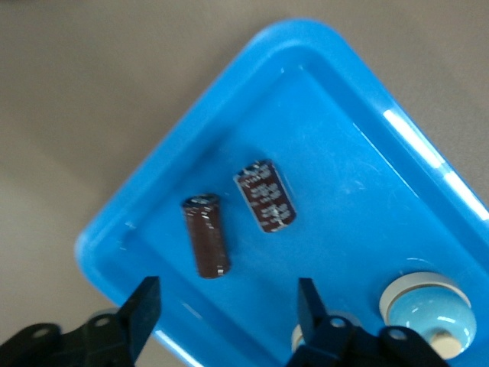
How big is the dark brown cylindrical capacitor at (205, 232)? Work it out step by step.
Physical span ≈ 6.6 cm
Edges: (199, 195), (213, 278)
Apparent span = √((213 - 199)² + (278 - 195)²) = 84 px
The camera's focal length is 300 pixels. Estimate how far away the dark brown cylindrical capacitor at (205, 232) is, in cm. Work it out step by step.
Distance = focal length × physical span / apparent span = 300 × 6.6 / 84 = 23.6 cm
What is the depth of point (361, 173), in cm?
21.6
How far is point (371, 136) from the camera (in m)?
0.203
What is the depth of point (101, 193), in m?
0.255
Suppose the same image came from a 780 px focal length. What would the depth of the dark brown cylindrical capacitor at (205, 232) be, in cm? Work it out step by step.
Distance = focal length × physical span / apparent span = 780 × 6.6 / 84 = 61.3 cm
